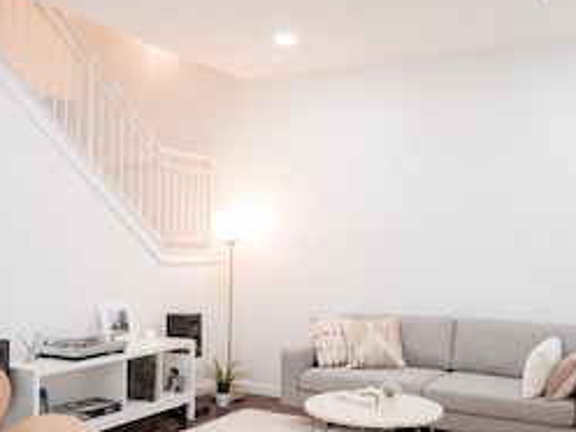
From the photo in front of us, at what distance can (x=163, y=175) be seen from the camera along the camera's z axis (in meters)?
5.99

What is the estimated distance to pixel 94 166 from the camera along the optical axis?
4.84m

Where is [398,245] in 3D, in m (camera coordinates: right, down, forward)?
(0.92, 0.25, 5.42)

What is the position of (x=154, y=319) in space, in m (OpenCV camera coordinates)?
(-1.12, 0.88, 5.44)

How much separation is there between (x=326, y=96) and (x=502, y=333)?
2510 millimetres

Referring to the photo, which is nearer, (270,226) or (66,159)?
(66,159)

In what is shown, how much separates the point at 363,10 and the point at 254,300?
2.89 meters

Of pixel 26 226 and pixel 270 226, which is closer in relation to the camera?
pixel 26 226

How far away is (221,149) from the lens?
20.7 feet

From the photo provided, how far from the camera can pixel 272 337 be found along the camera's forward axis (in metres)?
5.93

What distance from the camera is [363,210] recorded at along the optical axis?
220 inches

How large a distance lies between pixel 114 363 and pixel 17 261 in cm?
98

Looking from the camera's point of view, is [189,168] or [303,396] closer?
[303,396]

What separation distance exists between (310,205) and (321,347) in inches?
56.7

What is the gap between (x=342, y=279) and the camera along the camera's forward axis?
18.5 ft

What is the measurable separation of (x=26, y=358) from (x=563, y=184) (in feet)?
12.8

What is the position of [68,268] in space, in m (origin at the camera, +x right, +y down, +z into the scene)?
(-1.56, 0.38, 4.64)

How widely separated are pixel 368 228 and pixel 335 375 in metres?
1.43

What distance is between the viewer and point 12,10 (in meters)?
5.12

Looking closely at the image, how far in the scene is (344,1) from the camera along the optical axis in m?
4.09

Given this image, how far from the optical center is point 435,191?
5.29 meters
